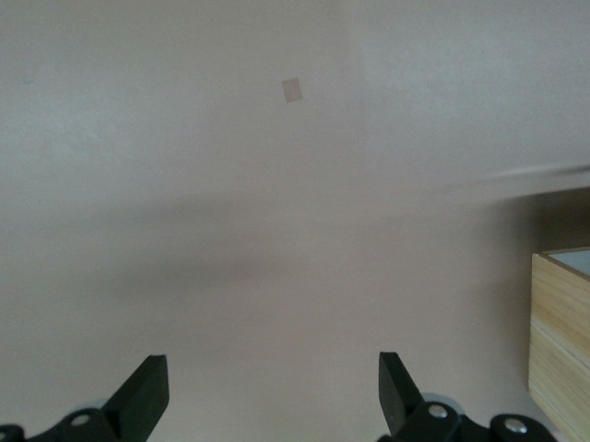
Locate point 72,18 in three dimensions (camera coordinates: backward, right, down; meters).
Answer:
(-0.487, -0.310, -0.283)

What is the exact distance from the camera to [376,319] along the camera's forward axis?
581 mm

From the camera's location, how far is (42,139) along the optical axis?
527mm

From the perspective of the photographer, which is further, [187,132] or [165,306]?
[165,306]

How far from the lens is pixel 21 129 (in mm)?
524

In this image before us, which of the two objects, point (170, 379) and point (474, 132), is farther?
point (170, 379)

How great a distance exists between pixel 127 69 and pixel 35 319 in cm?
44.5

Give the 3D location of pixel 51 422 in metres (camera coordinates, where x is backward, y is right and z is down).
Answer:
(-0.649, -0.451, 0.361)

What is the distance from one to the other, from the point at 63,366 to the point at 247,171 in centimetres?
48.1

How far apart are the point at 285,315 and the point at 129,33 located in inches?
18.64

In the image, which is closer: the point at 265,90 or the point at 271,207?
the point at 265,90

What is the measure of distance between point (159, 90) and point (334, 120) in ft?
0.829

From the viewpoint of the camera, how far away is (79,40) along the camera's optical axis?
0.493m

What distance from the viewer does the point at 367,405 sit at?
2.039ft

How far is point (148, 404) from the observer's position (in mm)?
131

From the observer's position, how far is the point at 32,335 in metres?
0.609

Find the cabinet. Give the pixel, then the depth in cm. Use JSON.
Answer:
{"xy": [560, 342], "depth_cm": 50.4}

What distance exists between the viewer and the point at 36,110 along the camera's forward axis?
0.518 metres
